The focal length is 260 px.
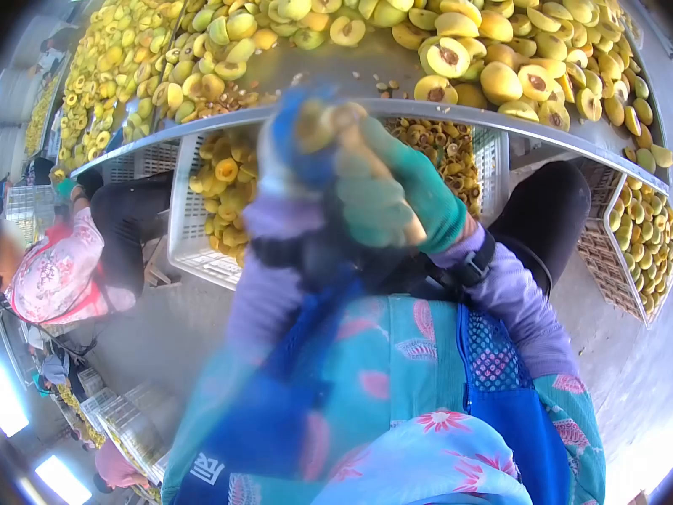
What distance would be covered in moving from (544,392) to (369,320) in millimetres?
186

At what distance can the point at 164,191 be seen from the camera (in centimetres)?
68.5

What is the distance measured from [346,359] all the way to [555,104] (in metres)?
0.463

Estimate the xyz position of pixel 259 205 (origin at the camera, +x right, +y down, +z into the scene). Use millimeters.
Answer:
(-79, -48, 255)

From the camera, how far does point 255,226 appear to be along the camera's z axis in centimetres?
25.6

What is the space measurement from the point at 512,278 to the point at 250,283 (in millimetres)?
287

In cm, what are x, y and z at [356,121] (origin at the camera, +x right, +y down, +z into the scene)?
(1.6, -10.8, 19.3)

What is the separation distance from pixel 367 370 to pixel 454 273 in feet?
0.437

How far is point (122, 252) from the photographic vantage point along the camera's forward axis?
0.624m

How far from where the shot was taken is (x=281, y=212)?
25.4 cm

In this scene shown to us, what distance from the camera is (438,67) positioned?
263 millimetres

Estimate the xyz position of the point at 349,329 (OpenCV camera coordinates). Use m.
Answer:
(0.012, 0.072, 0.234)

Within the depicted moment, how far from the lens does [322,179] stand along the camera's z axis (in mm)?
258

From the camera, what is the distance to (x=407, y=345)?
21.4 cm

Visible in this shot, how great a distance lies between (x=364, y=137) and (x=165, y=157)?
99.5 centimetres

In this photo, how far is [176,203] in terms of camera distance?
0.643m

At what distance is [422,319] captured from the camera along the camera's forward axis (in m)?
0.238
